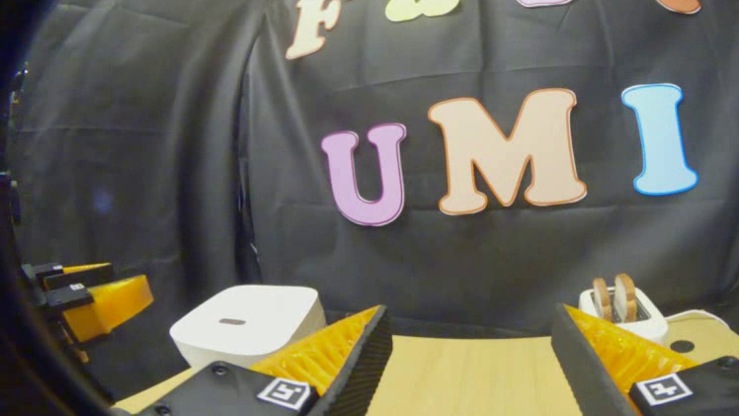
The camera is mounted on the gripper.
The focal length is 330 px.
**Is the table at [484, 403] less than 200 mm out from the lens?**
no

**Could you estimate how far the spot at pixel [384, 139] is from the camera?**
78.5 cm

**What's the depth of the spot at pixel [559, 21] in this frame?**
57.1 cm

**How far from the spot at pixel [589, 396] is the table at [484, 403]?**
48.7 cm

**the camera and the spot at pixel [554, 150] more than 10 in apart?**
yes

